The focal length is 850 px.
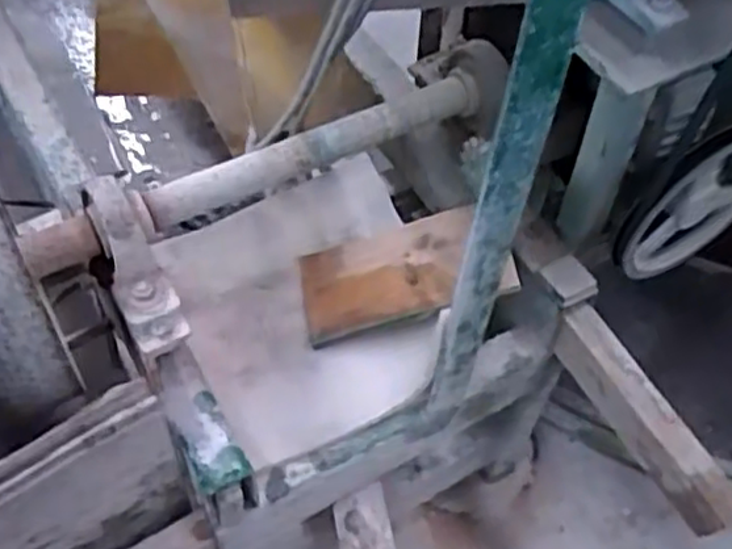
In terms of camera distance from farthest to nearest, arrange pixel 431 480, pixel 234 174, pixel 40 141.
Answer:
1. pixel 431 480
2. pixel 40 141
3. pixel 234 174

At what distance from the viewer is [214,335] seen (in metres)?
0.943

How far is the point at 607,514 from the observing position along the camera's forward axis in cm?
128.9

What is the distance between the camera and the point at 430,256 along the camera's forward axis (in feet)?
3.172

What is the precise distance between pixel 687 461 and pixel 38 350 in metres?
0.648

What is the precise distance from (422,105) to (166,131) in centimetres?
88.3

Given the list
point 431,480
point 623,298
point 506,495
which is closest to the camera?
point 431,480

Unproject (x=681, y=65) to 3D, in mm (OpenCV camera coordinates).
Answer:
(294, -195, 792)

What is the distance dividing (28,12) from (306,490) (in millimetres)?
1394

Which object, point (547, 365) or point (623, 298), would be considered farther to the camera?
point (623, 298)

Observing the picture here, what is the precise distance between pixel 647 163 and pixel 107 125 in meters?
1.173

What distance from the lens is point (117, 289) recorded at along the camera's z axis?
778mm

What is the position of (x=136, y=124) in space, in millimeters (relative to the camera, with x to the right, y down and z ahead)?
(-455, -298, 1680)

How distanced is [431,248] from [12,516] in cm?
51.1

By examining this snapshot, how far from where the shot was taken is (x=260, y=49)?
0.928m

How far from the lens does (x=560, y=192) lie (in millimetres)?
962

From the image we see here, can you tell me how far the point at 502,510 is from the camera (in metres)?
1.300

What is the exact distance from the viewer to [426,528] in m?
1.260

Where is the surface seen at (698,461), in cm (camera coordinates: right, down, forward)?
(34.8, 19.6, 89.0)

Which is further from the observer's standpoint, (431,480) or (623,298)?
(623,298)

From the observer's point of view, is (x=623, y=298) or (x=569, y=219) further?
(x=623, y=298)

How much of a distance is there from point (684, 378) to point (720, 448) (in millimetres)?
126

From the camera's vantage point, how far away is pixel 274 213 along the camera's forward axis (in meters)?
1.060
